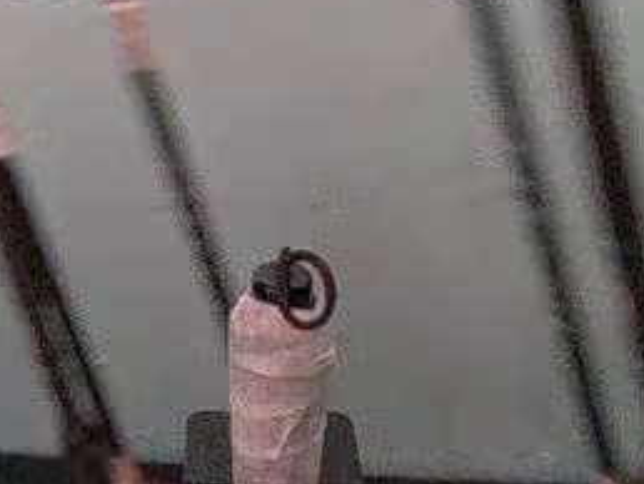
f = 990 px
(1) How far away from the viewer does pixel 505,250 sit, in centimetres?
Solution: 49.4 centimetres
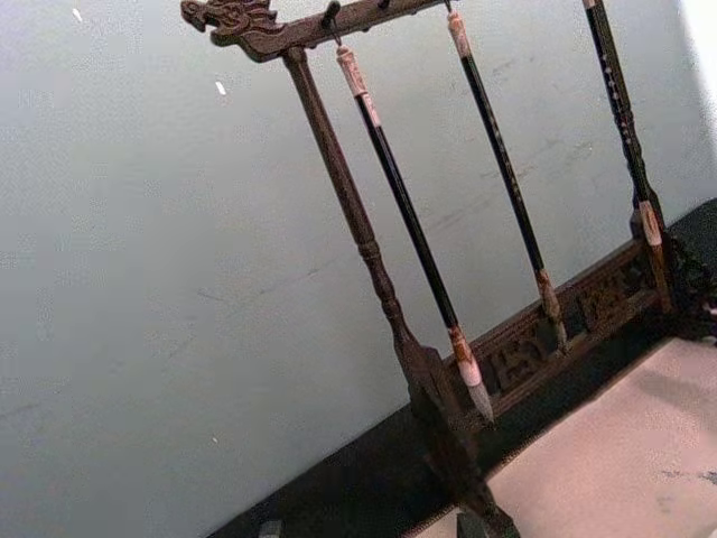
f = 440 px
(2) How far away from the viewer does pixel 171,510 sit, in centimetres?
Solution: 41.7 centimetres
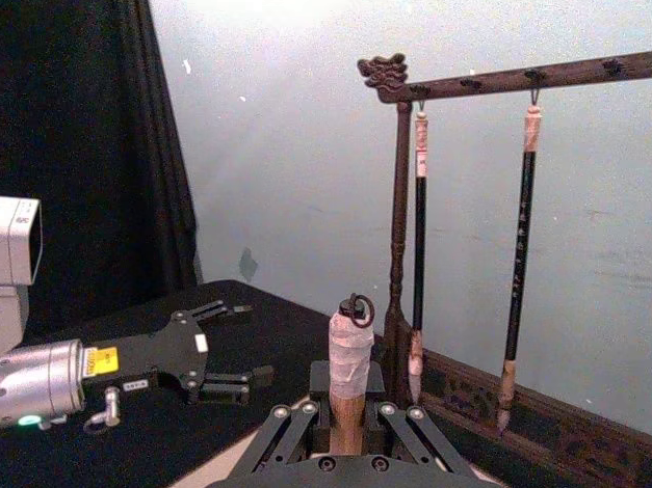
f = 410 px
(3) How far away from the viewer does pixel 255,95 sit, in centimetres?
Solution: 71.2 centimetres
